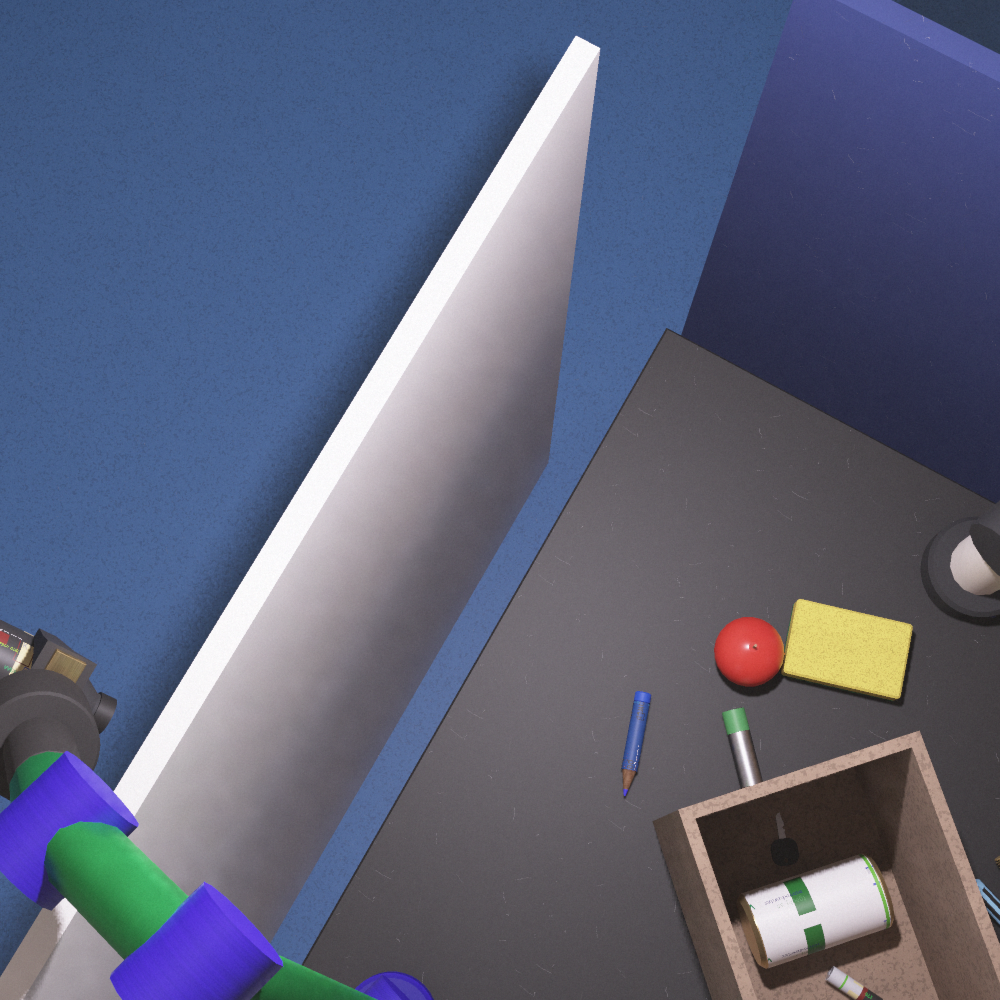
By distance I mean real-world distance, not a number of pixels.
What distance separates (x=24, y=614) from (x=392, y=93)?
3.063 feet

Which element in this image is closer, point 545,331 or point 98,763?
point 545,331

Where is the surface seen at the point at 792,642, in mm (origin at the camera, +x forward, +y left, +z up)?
(1528, -266, -130)

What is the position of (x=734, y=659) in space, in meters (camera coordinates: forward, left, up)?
(1.497, -0.209, -0.142)

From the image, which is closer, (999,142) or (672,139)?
(999,142)

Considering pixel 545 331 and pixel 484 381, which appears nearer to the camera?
pixel 484 381

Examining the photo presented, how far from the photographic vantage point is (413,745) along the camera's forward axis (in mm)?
2296

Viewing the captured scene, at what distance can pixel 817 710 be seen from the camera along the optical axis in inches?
60.61

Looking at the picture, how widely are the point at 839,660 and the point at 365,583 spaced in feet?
1.429

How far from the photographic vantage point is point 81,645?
232.6cm

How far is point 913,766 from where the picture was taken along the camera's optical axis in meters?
1.326

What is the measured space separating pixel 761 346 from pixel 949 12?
92.1 cm

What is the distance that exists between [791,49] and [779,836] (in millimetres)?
682

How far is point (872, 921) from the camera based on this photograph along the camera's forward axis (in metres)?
1.438

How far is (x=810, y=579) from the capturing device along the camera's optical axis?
5.142 feet

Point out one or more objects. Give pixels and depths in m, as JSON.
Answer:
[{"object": "key", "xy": [783, 846], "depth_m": 1.505}, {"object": "can", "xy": [815, 910], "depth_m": 1.432}]

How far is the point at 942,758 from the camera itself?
1530 mm

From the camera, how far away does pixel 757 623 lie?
1508mm
